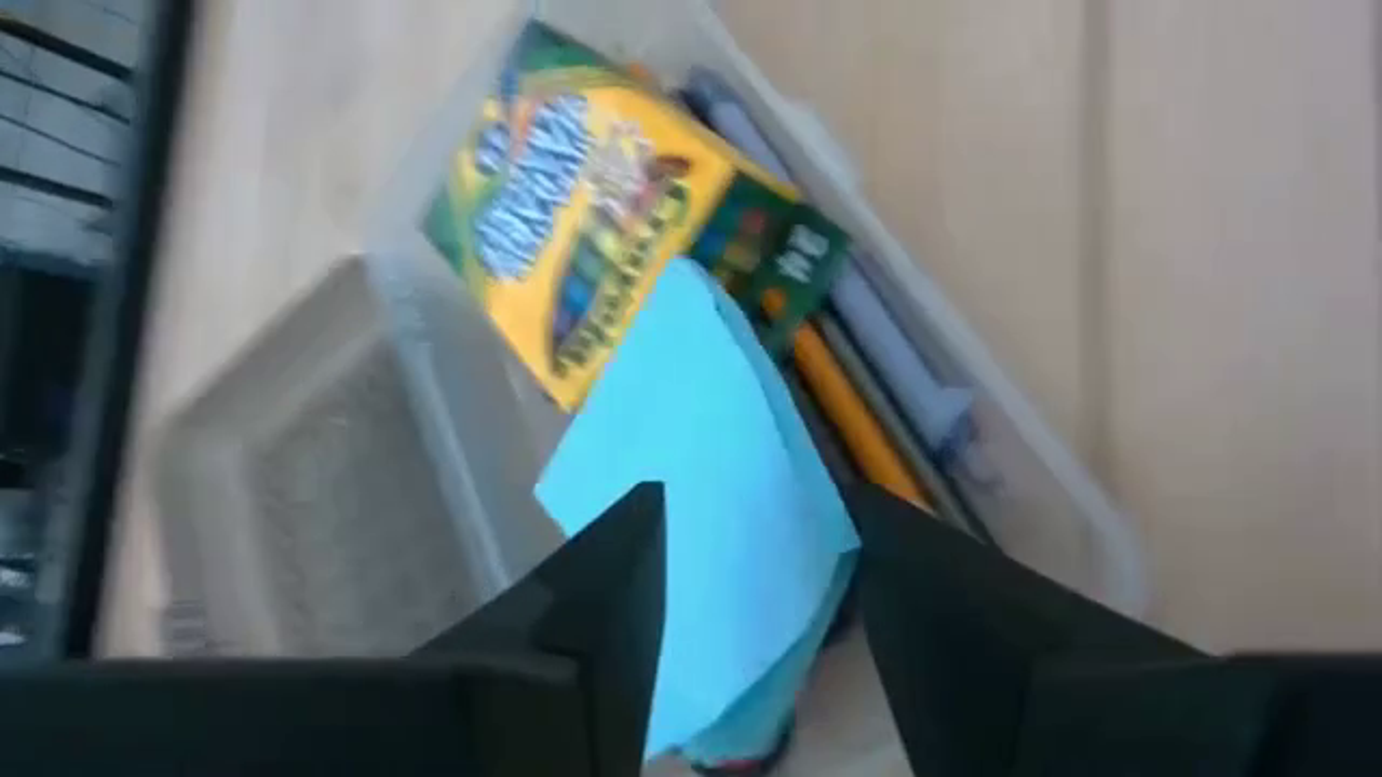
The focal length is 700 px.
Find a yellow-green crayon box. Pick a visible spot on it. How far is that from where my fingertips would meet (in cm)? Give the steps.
Where the fingertips would meet: pixel (760, 517), depth ≈ 11.0 cm
Yellow-green crayon box: pixel (597, 186), depth ≈ 16.5 cm
Forward = object depth - fingertip depth = 16.5 - 11.0 = 5.5 cm
Right of the fingertips ≈ -3.3 cm
Down from the fingertips ≈ -6.8 cm
Total distance = √(forward² + right² + down²) = √(5.5² + (-3.3)² + (-6.8)²) = 9.3 cm
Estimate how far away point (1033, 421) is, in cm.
14.7
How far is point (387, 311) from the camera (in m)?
0.268
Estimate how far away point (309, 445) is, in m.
0.270
